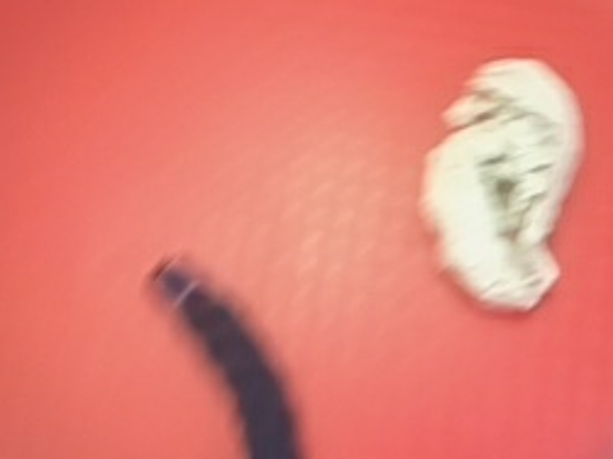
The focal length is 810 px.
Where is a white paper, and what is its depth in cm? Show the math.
Pixel: (504, 184)
Edge pixels: (476, 300), (522, 58)
Size in pixels = sqrt((522 - 476)^2 + (300 - 58)^2) = 246 px
Physical size ≈ 7.8 cm
Distance from the camera = focal length * physical size / size in pixels = 810 * 7.8 / 246 = 25.7 cm
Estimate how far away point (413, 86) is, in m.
0.260
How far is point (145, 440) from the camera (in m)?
0.236
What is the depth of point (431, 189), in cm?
24.4
